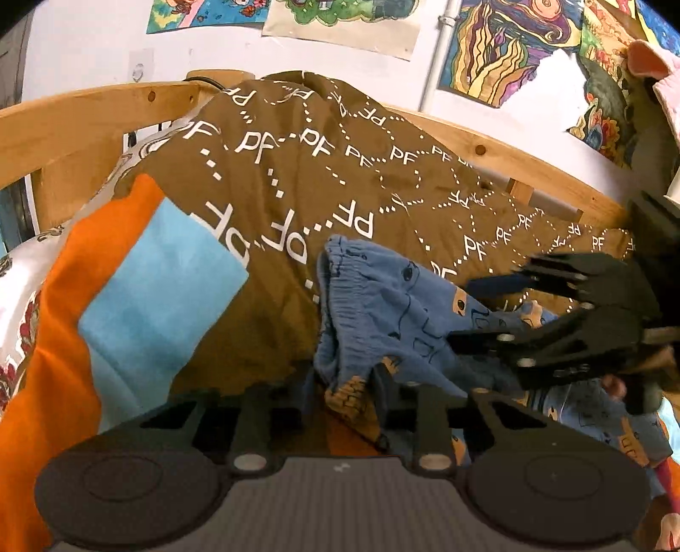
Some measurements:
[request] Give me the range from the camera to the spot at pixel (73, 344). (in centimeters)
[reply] 6.7 centimeters.
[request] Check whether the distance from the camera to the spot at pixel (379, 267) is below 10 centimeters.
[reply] No.
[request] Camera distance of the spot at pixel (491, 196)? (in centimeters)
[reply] 43.2 centimeters.
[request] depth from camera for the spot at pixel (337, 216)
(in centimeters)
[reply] 20.9 centimeters.
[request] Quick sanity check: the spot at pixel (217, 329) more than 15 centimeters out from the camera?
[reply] No.
